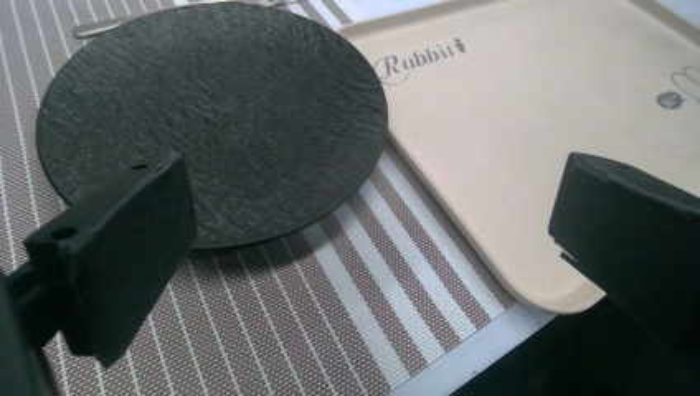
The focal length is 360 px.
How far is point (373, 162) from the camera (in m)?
0.21
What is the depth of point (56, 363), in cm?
16.2
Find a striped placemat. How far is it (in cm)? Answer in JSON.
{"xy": [322, 312], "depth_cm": 18.7}
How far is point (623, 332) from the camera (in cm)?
20.1
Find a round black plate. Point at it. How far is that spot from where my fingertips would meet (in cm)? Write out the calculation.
Where the fingertips would meet: at (365, 182), depth ≈ 10.8 cm
Round black plate: at (227, 83), depth ≈ 25.0 cm
Ahead = object depth − fingertip depth = 25.0 − 10.8 = 14.2 cm
Right of the fingertips ≈ -9.1 cm
Down from the fingertips ≈ -7.6 cm
Straight-line distance = √(ahead² + right² + down²) = √(14.2² + (-9.1)² + (-7.6)²) = 18.5 cm
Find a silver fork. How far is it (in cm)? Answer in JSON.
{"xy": [86, 30], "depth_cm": 27.8}
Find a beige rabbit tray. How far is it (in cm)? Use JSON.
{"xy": [525, 80], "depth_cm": 30.5}
